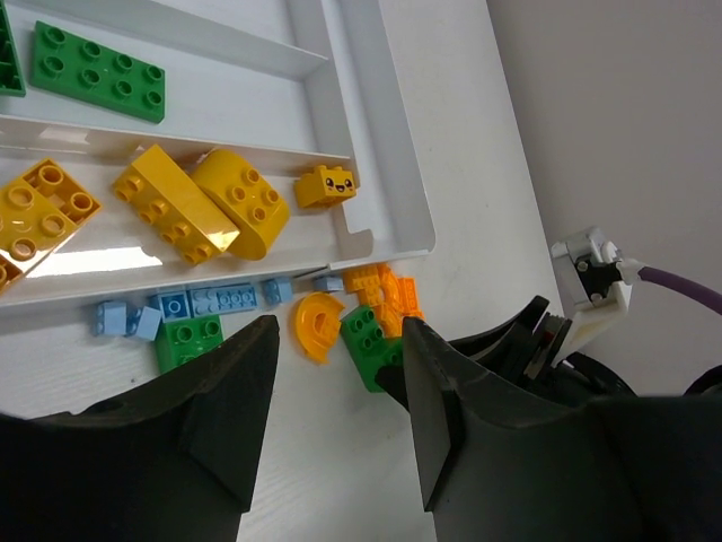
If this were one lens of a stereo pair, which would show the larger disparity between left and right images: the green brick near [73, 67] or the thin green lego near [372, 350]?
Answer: the green brick
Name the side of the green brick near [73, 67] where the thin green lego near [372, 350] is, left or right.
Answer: right
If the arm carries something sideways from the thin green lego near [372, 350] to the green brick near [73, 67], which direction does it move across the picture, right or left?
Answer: left
